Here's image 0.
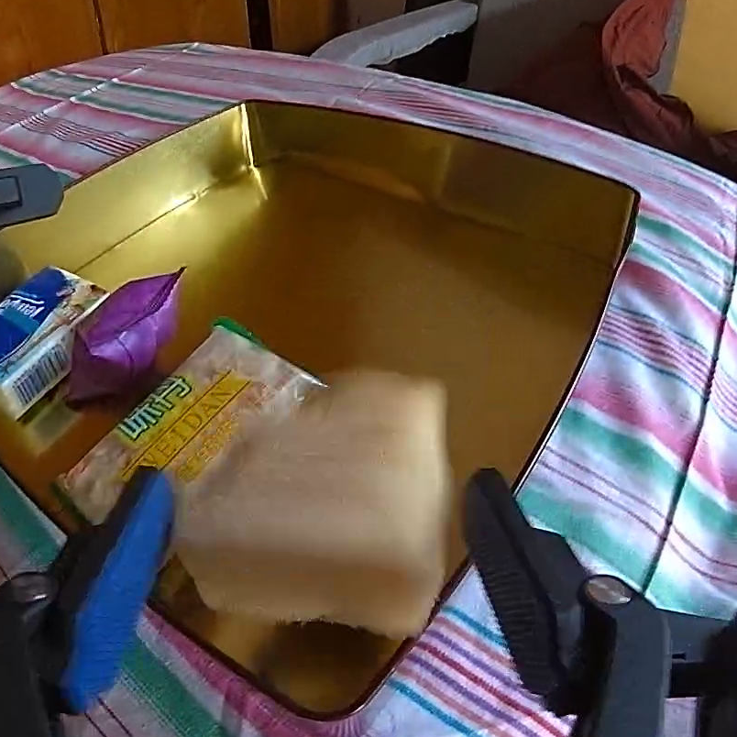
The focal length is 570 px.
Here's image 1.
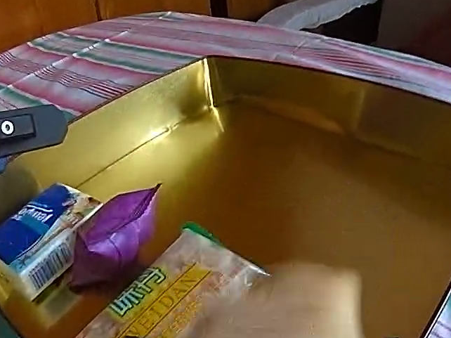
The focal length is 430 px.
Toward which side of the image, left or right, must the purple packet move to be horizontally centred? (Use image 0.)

right

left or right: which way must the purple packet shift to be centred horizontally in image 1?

right

